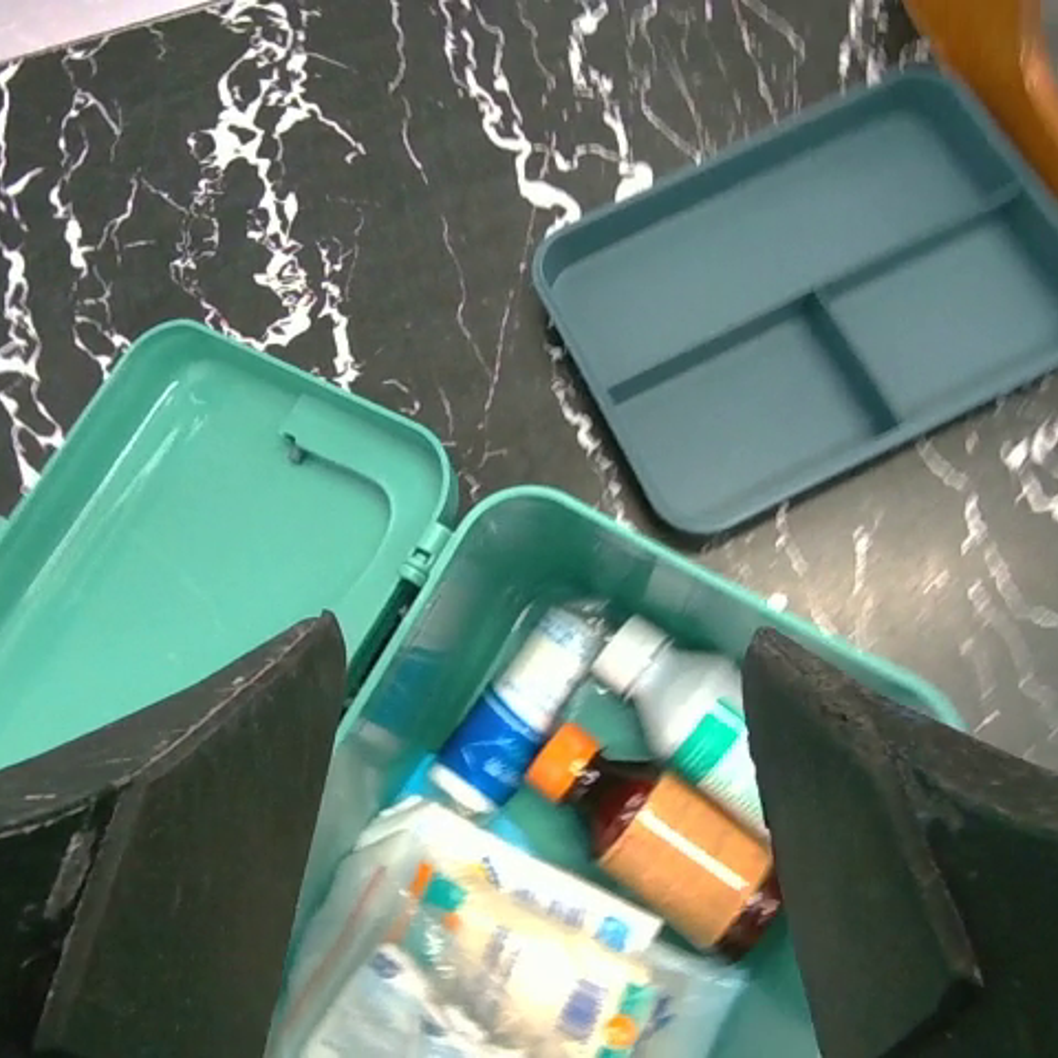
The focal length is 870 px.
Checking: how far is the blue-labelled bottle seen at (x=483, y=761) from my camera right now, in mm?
Depth: 326 mm.

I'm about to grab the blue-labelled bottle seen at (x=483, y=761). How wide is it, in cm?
Around 2.8 cm across.

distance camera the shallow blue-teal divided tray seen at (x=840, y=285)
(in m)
The depth is 0.385 m.

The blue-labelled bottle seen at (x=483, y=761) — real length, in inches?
About 3.6 in, I think.

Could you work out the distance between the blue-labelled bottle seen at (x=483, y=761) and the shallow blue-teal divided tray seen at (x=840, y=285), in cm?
About 25.8 cm, straight-line.

